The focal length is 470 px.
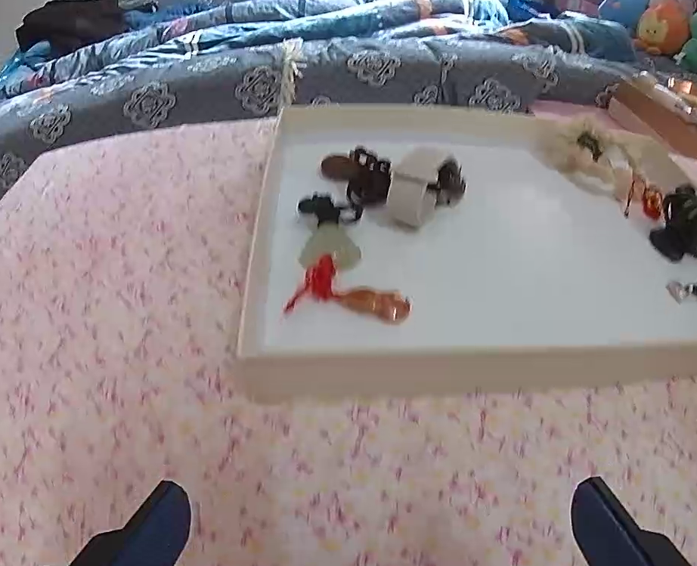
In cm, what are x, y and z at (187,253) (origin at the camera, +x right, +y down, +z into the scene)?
(-9.7, -2.0, 27.2)

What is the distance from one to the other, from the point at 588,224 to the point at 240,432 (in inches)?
10.37

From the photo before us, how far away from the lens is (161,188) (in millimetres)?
329

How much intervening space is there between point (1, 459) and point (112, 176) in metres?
0.250

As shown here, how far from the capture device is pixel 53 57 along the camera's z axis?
5.057 ft

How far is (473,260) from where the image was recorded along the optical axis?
264 mm

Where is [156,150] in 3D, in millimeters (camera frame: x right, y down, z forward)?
(-168, -120, 376)

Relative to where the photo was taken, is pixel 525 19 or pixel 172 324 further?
pixel 525 19

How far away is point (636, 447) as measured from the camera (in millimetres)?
177

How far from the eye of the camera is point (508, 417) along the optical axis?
0.191 m

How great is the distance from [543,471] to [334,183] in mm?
227

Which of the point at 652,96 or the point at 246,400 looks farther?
the point at 652,96

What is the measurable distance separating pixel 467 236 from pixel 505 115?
0.460 feet

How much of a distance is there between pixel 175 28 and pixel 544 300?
147.8cm

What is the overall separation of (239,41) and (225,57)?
569 millimetres

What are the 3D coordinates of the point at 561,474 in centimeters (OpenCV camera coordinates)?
(9.0, 7.9, 17.0)

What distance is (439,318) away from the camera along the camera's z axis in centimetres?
23.2

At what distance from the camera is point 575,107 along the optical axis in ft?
2.296

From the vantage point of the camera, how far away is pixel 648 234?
0.294 meters

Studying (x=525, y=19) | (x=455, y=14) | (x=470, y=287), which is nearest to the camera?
(x=470, y=287)

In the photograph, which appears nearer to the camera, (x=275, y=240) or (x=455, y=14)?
(x=275, y=240)

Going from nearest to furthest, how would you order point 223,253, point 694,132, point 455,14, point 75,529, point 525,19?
point 75,529, point 223,253, point 694,132, point 455,14, point 525,19

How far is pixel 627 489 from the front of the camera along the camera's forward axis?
16.3 centimetres
